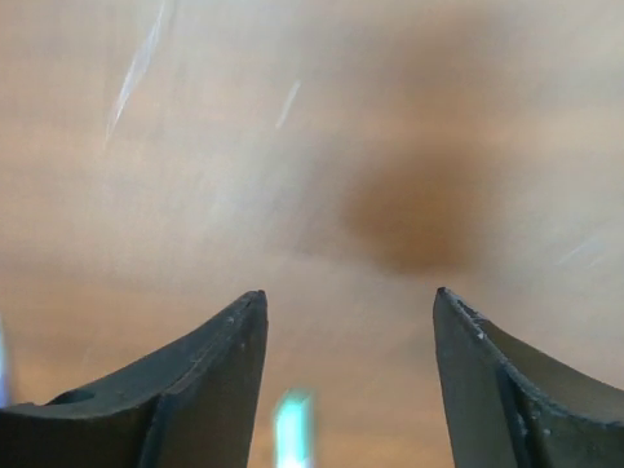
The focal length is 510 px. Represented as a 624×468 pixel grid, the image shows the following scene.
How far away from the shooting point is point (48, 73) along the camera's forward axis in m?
0.196

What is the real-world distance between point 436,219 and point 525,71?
56 millimetres

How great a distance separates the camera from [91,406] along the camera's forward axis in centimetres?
7.0

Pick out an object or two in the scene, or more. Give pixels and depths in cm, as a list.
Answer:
- green-capped pen (295,466): 22.9 cm

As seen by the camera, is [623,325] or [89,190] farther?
[89,190]

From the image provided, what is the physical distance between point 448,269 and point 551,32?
85 millimetres

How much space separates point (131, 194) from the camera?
0.672 ft

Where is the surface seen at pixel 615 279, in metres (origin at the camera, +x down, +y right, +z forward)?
(0.016, 0.107, 0.171)

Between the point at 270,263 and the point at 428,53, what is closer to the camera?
the point at 428,53

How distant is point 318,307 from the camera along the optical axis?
20.2 cm

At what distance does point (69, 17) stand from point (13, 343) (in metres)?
0.151

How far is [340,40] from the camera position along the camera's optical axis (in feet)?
0.548

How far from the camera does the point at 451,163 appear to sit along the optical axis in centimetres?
17.1

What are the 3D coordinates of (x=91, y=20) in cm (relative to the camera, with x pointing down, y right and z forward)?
(-7.5, -7.7, 18.5)

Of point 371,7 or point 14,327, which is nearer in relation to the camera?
point 371,7

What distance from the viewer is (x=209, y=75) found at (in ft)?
0.595

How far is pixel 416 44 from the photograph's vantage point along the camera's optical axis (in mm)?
162

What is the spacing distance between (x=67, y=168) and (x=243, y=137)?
75 mm
